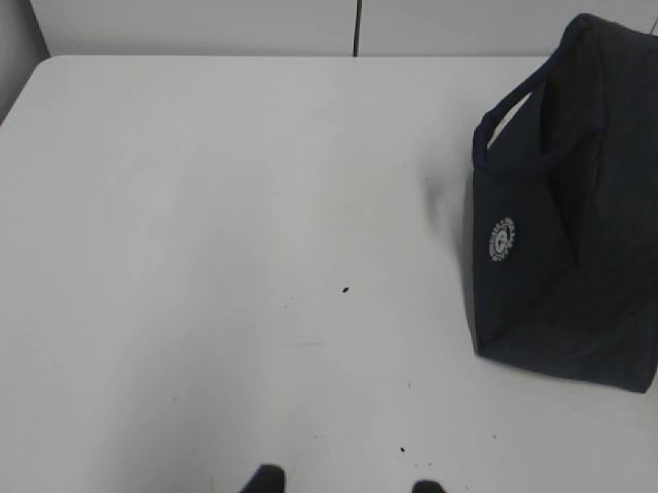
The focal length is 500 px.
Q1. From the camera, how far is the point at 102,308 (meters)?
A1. 0.399

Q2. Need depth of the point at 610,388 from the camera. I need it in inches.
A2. 14.6

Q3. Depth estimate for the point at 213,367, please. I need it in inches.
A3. 14.6

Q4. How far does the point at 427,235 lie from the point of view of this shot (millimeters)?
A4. 459

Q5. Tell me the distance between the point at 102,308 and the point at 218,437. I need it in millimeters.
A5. 142

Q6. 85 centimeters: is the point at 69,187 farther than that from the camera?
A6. no

